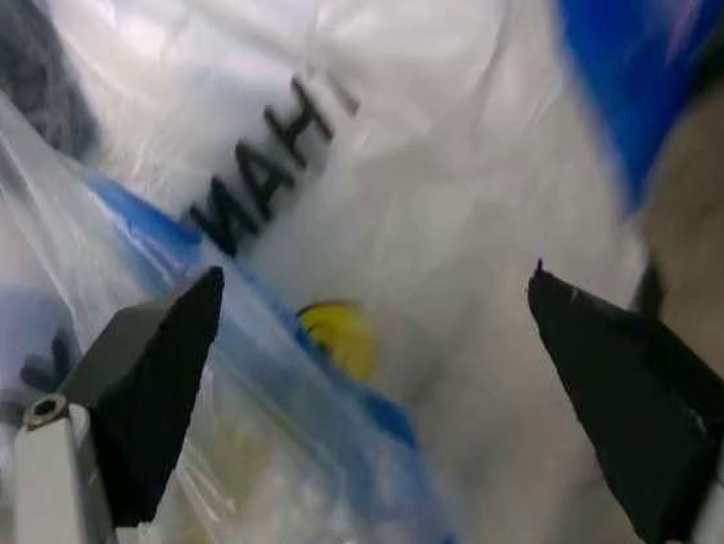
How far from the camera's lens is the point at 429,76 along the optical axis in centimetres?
23.3

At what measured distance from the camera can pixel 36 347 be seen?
0.530 ft

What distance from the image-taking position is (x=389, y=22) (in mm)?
226

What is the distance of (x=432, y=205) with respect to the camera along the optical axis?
0.874ft

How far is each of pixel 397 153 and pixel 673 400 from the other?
7.50 inches

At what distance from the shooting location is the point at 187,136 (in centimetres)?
21.3

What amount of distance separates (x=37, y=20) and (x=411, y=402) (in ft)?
0.81

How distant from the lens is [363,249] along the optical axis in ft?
0.82

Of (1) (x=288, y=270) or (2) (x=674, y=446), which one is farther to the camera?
(1) (x=288, y=270)

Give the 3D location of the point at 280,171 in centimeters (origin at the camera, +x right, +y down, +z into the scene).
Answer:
(-4.4, -4.0, 23.0)

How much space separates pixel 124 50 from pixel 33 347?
111 mm

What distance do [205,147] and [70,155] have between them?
6.0cm

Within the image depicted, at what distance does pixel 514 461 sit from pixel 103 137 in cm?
29.3

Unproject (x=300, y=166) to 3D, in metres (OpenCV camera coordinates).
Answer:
(-0.034, -0.043, 0.234)

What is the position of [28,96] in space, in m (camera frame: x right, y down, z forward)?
(-0.143, -0.056, 0.176)

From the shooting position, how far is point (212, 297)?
0.390 ft

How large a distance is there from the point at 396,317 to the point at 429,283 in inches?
1.07

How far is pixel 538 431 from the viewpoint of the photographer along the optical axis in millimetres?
307

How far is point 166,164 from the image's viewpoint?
210mm

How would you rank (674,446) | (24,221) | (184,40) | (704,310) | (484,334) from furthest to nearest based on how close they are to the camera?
(704,310), (484,334), (184,40), (24,221), (674,446)

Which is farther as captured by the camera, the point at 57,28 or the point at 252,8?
the point at 252,8

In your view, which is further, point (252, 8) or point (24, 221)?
point (252, 8)

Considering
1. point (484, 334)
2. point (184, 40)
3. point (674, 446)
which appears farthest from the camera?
point (484, 334)
